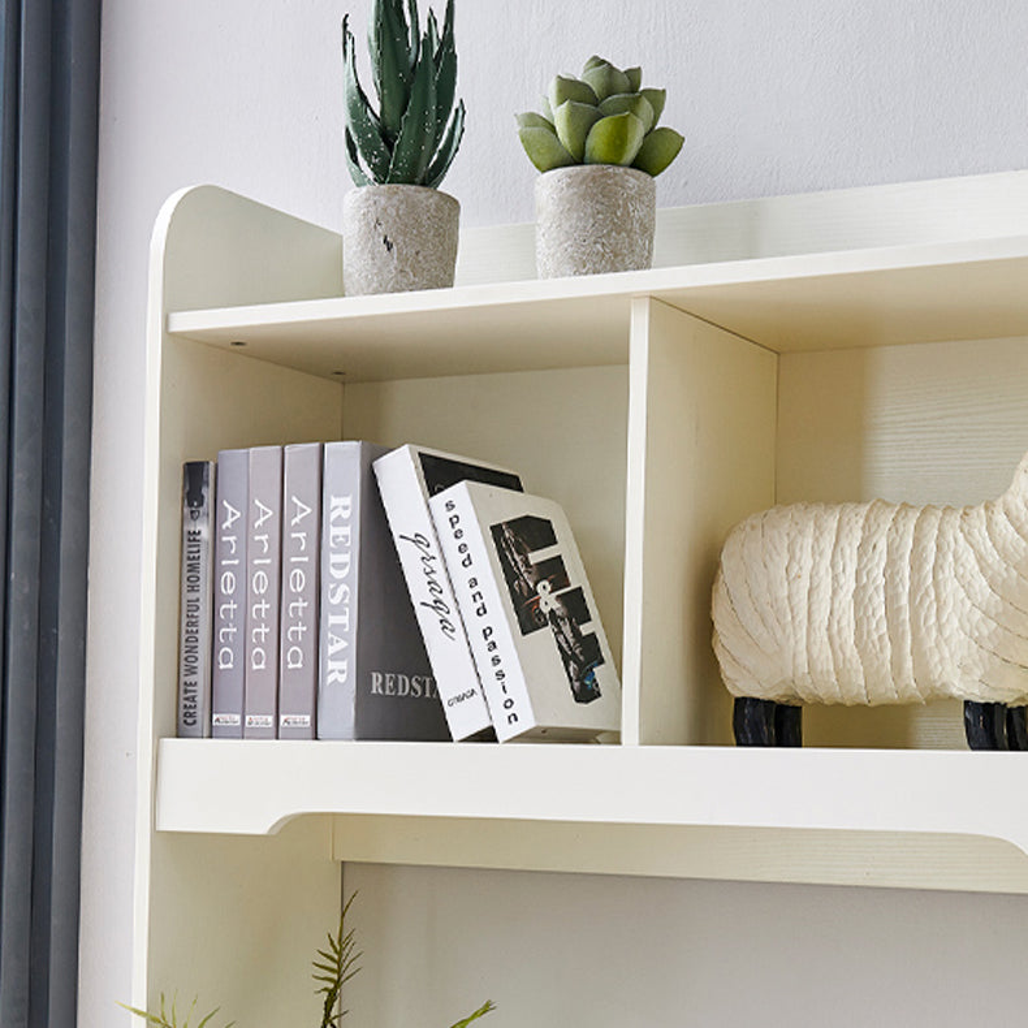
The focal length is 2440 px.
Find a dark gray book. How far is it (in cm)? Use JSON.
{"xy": [367, 614], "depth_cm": 184.8}
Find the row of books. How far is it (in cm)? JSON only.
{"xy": [381, 601], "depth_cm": 186.3}
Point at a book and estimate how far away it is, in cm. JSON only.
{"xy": [431, 573], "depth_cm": 183.9}
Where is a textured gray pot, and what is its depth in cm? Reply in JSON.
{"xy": [594, 220], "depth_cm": 187.0}
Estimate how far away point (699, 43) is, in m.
2.081
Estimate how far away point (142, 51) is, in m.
2.339
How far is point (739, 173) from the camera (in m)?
2.051
